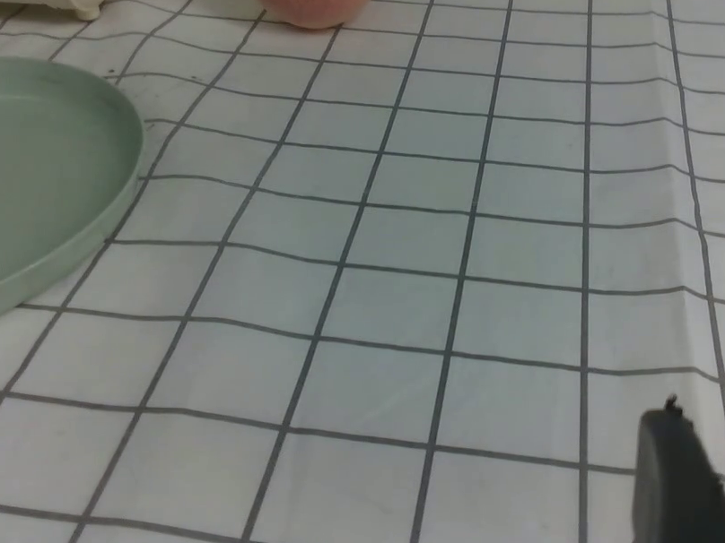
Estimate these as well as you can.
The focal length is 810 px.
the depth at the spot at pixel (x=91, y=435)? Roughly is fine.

10 in

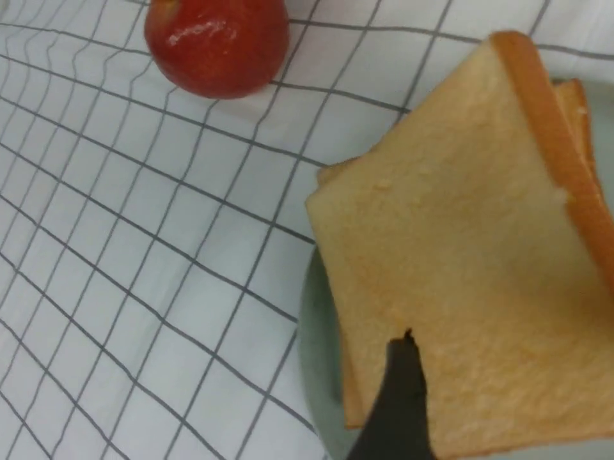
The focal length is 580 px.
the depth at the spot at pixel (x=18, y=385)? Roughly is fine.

17 in

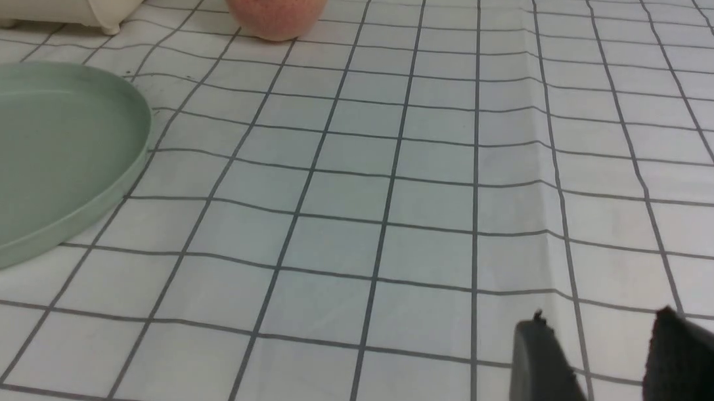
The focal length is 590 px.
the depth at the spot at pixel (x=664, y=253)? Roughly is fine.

11 in

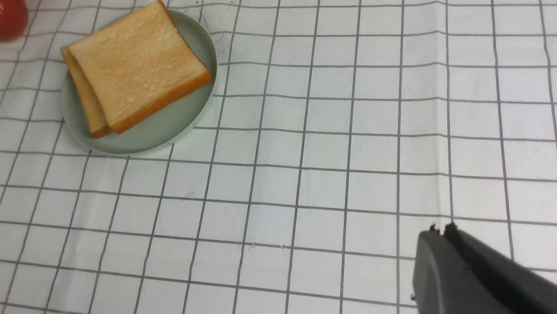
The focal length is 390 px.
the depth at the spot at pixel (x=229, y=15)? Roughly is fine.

19 in

